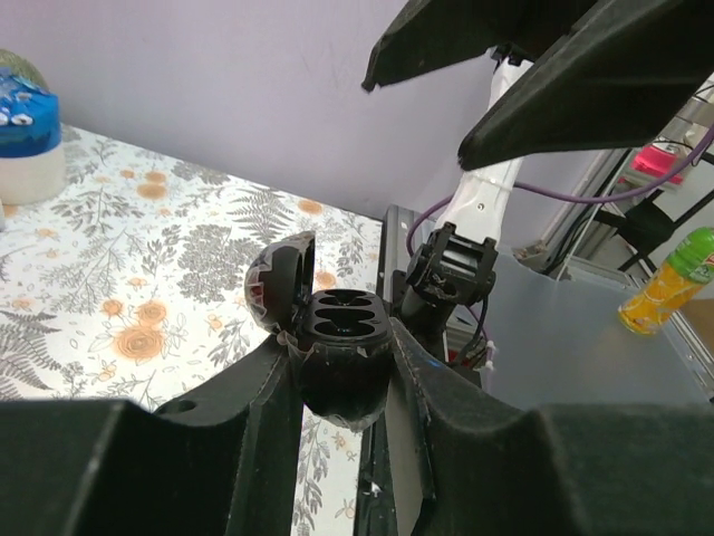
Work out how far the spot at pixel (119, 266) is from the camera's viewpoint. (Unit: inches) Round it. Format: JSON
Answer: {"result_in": 20}
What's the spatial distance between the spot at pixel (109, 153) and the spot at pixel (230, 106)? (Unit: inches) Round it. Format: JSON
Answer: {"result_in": 8}
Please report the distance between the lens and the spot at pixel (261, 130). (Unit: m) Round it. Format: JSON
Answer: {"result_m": 0.72}
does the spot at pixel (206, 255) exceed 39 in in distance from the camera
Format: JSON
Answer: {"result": false}
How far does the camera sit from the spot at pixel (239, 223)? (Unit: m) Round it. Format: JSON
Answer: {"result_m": 0.63}
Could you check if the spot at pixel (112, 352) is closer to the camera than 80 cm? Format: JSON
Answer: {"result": true}
